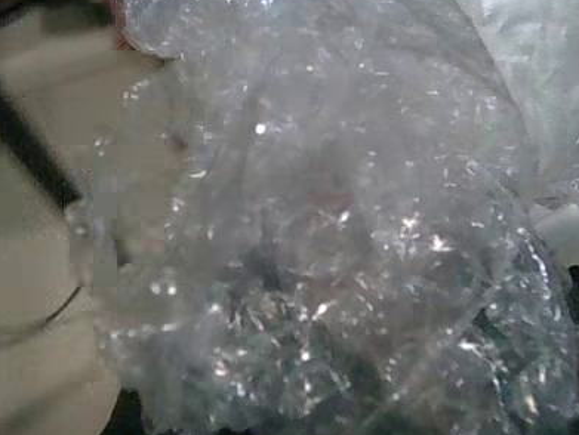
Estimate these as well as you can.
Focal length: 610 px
the surface at 264,382 camera range (m) = 0.065
measured distance the surface at 273,271 to the surface at 310,17 (m) = 0.033
the surface at 413,68 z distance from camera (m) = 0.073
the surface at 514,267 → the surface at 264,382 length (m) = 0.030
Distance (the surface at 85,389, the surface at 461,382) (m) = 0.861
range to the surface at 310,17 (m) = 0.076
